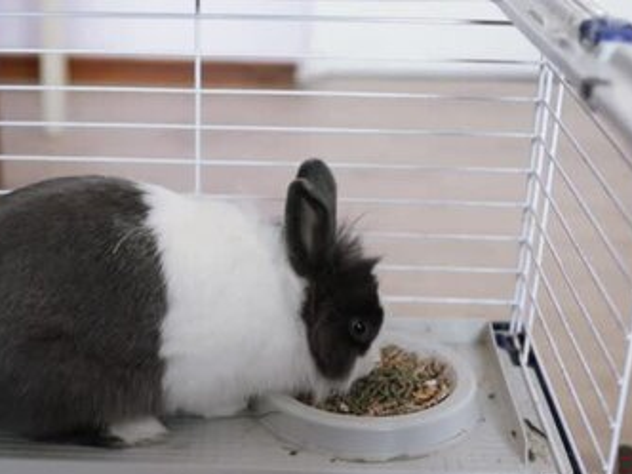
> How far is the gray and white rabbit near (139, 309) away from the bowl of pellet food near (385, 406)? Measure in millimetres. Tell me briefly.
Looks like 162 millimetres.
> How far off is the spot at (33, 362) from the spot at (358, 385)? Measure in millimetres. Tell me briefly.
Close to 200 millimetres.
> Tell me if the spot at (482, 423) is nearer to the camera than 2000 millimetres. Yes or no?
yes
